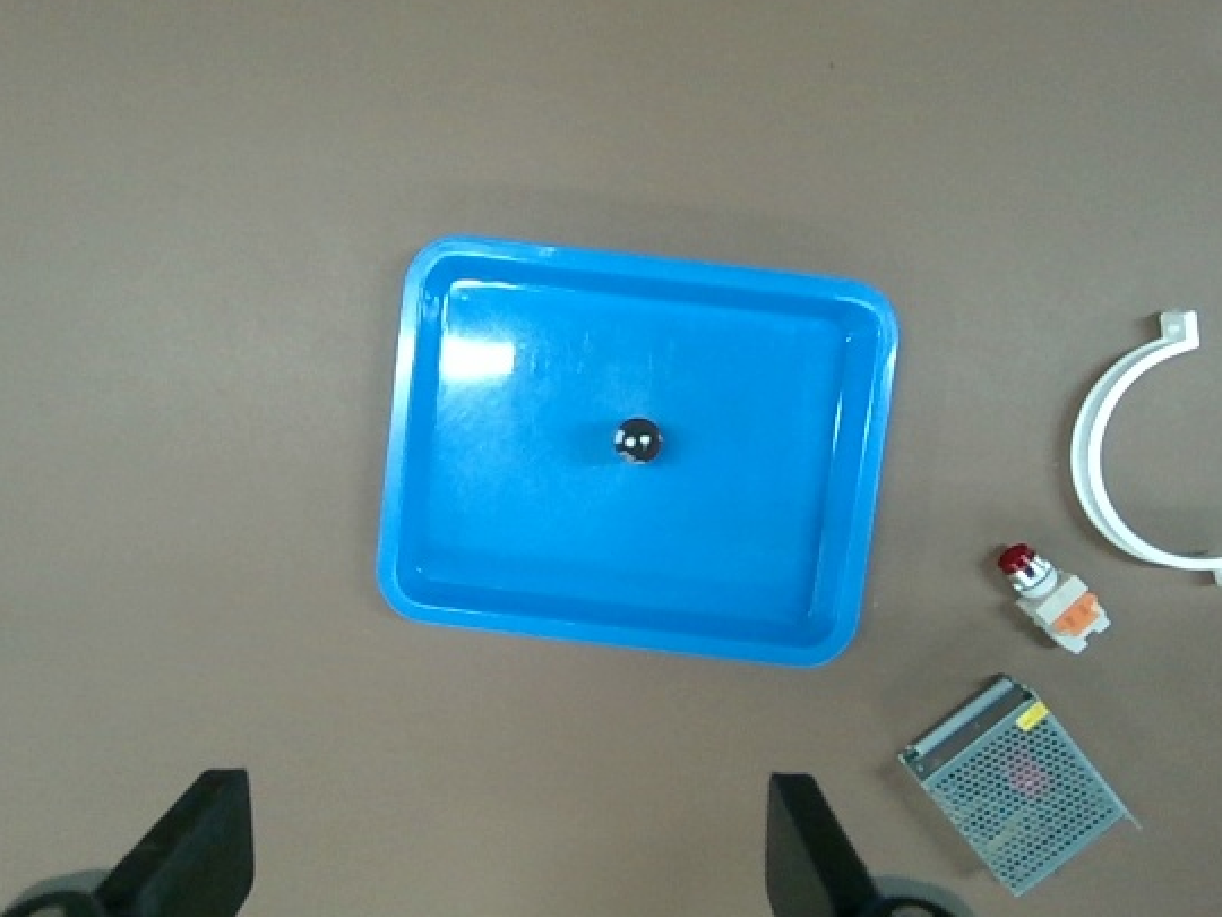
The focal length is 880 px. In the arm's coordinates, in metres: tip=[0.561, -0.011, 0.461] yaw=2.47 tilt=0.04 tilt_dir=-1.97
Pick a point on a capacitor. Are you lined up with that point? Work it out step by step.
Capacitor: pixel (634, 440)
Spot straight below the gripper: (558, 548)
Offset right in the image ~ 0.053 m
Offset up in the image ~ 0.075 m
Image right, in the arm's axes = (cos(yaw), sin(yaw)) = (cos(2.47), sin(2.47)) = (-0.783, 0.622)
Image up, in the arm's axes = (-sin(yaw), cos(yaw)) = (-0.622, -0.783)
Move = offset right * image right + offset up * image up = 0.053 * (-0.783, 0.622) + 0.075 * (-0.622, -0.783) = (-0.088, -0.026) m
Target = tip + move = (0.561, -0.011) + (-0.088, -0.026) = (0.473, -0.037) m
Distance to move = sqrt((-0.088)**2 + (-0.026)**2) = 0.092 m
Lined up (within 0.02 m)? 0.092 >= 0.02, so no
